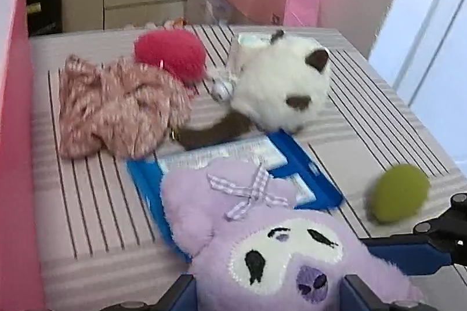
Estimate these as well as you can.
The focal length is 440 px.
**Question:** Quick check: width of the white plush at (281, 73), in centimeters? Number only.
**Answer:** 6.9

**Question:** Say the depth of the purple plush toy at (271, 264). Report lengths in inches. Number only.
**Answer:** 6.1

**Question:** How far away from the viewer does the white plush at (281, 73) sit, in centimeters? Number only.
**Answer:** 31.8

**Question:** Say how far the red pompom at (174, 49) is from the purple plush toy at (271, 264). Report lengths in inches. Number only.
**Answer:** 9.9

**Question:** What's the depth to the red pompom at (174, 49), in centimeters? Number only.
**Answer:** 34.7

